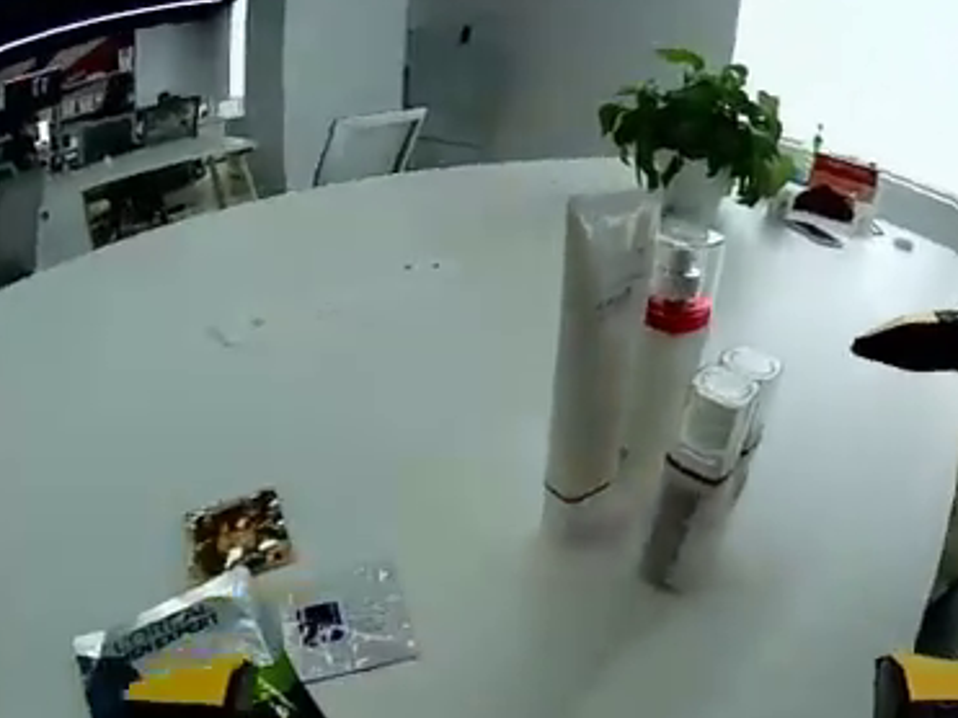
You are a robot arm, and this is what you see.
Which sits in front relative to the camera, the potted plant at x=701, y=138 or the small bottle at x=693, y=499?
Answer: The small bottle
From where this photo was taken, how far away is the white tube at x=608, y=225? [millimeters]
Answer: Around 209 millimeters
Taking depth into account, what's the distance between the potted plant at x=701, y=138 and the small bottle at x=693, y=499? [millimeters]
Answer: Around 867 millimeters
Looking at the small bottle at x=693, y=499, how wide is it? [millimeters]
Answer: Around 32 millimeters
